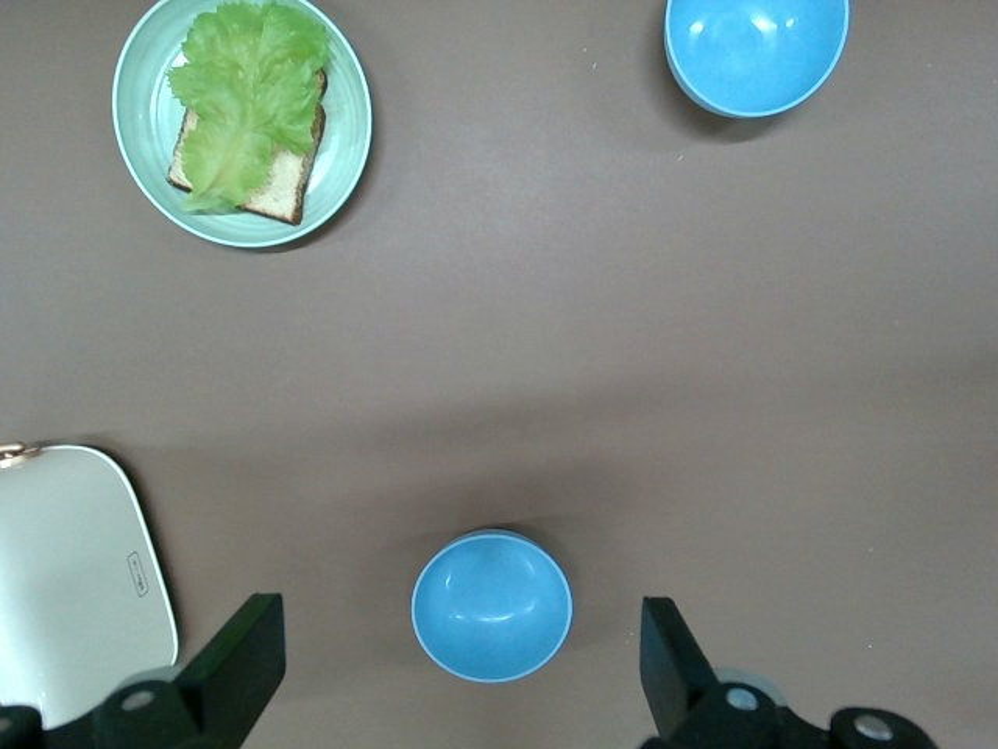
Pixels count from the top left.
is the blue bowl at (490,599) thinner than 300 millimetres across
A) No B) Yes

B

